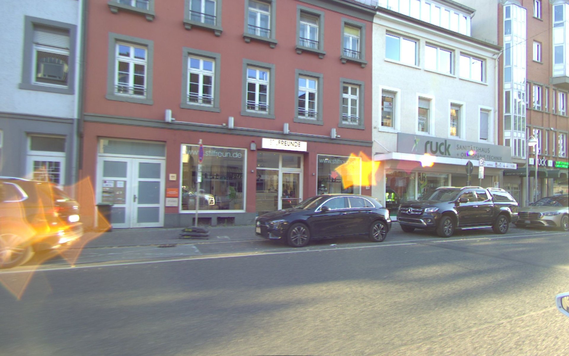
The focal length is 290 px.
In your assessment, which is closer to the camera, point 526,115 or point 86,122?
point 86,122

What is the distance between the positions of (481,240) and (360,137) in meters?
6.47

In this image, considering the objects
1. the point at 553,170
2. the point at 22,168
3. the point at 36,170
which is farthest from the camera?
the point at 553,170

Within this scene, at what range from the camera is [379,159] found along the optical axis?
13822mm

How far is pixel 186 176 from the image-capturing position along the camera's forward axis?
1533 centimetres

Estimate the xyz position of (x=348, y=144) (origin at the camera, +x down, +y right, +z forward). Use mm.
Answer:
(-1634, 2915, 13744)

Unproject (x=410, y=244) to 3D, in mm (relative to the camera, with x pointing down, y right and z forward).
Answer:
(1918, 3853, 9096)

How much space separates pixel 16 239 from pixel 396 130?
1471 centimetres

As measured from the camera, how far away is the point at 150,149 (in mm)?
10736

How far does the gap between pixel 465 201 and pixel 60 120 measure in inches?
572

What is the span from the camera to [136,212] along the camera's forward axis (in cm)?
1057

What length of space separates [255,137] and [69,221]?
276 inches

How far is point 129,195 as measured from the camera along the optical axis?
1043 cm

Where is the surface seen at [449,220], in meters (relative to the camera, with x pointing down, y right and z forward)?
(1.38, 5.83, 10.42)

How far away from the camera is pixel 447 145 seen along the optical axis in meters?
14.7

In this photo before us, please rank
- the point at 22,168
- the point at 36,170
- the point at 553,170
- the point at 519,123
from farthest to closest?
the point at 553,170
the point at 519,123
the point at 36,170
the point at 22,168

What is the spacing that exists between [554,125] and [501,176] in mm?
6976

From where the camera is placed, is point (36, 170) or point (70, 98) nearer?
point (70, 98)

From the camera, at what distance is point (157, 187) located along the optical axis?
10803 mm

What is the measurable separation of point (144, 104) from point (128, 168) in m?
2.28

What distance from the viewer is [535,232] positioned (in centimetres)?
1262

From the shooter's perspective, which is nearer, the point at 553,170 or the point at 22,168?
the point at 22,168

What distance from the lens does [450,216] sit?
10485 mm
